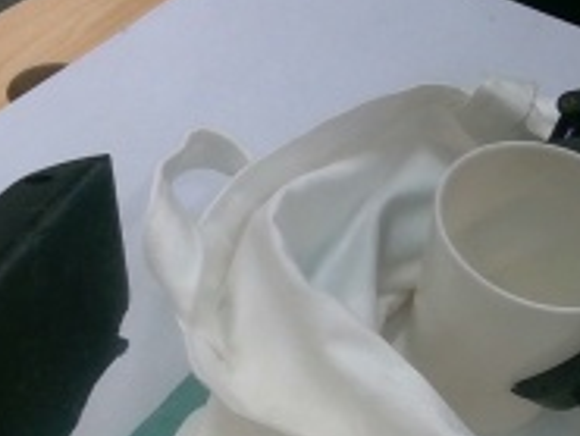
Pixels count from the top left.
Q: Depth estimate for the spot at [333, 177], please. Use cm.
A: Maybe 26.3 centimetres.
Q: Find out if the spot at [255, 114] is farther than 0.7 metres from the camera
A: no
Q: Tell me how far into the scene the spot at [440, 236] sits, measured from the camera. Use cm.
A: Looks like 21.4 centimetres.
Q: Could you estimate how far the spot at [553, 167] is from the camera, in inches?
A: It's roughly 9.1 inches from the lens.
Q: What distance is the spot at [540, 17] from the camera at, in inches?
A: The spot at [540, 17] sits about 18.7 inches away.
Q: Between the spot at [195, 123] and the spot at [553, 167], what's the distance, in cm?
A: Close to 21.9 centimetres.
